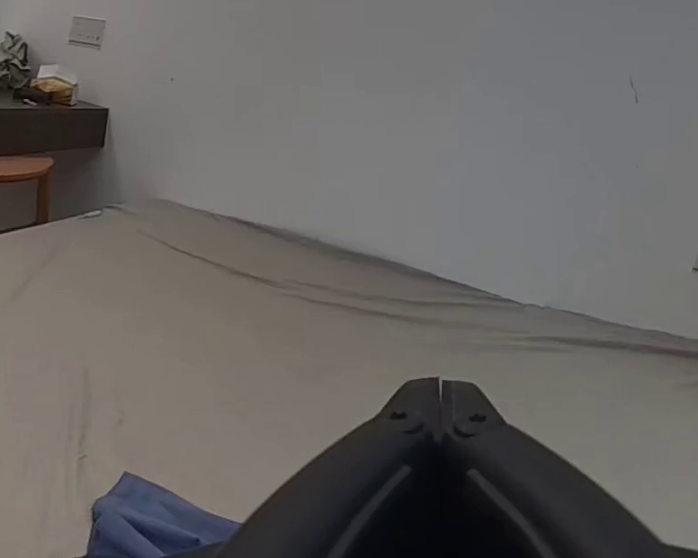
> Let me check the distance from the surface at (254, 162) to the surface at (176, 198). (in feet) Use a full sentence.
Measured point to point, the surface at (254, 162) and the surface at (176, 198) are 1.0 ft apart.
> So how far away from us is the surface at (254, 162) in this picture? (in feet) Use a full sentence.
Relative to the camera, the surface at (254, 162) sits at a depth of 4.9 ft.
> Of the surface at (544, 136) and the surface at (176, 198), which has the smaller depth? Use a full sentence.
Between the surface at (544, 136) and the surface at (176, 198), the one more in the foreground is the surface at (544, 136).
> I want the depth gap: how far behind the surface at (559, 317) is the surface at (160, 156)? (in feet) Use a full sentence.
The offset in depth of the surface at (160, 156) relative to the surface at (559, 317) is 1.0 ft.
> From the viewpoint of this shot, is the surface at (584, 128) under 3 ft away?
Nope
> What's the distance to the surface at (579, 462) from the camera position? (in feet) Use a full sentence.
The distance between the lens and the surface at (579, 462) is 2.4 ft.
